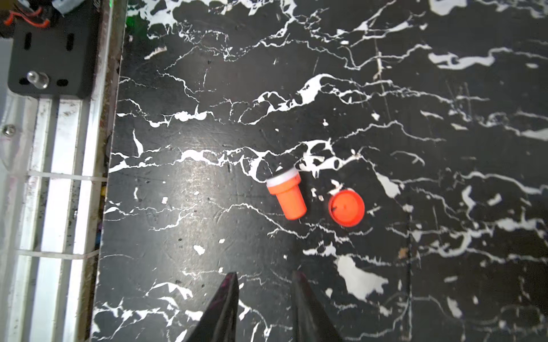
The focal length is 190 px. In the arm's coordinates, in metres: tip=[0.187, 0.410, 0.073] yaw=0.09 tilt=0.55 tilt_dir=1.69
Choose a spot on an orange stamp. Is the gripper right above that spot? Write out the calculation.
Orange stamp: pixel (286, 195)
Where the gripper would land: (268, 247)
Offset right in the picture ≈ 0.013 m
Offset up in the picture ≈ 0.039 m
Picture right, in the arm's axes = (cos(yaw), sin(yaw)) = (cos(0.09), sin(0.09)) = (0.996, 0.090)
Picture up, in the arm's axes = (-sin(yaw), cos(yaw)) = (-0.090, 0.996)
Move = offset right × picture right + offset up × picture up = 0.013 × (0.996, 0.090) + 0.039 × (-0.090, 0.996) = (0.009, 0.040) m
Goal = tip + move = (0.187, 0.410) + (0.009, 0.040) = (0.196, 0.450) m
Distance to move = √(0.009² + 0.040²) = 0.041 m
Lined up (within 0.02 m)? 0.041 ≥ 0.02, so no
